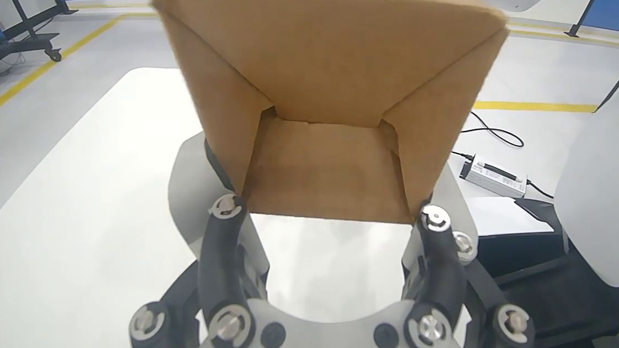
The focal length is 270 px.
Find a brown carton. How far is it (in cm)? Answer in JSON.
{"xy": [334, 81], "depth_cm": 8.4}
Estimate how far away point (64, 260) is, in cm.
27.9
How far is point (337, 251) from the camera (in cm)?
32.8
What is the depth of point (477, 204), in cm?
72.5
